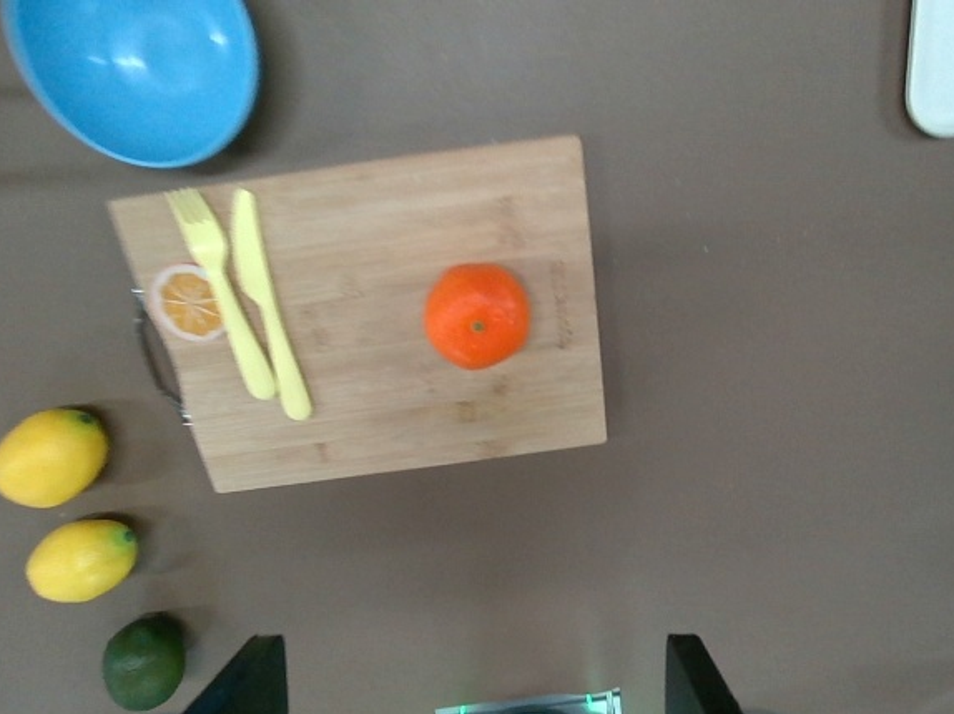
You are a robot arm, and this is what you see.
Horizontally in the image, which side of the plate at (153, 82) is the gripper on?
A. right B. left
A
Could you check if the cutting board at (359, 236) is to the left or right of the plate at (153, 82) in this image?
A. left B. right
B
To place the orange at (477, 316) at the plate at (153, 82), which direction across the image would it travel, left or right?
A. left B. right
A
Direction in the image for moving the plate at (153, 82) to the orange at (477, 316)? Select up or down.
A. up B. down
B
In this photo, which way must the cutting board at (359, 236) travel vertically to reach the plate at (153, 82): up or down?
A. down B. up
B
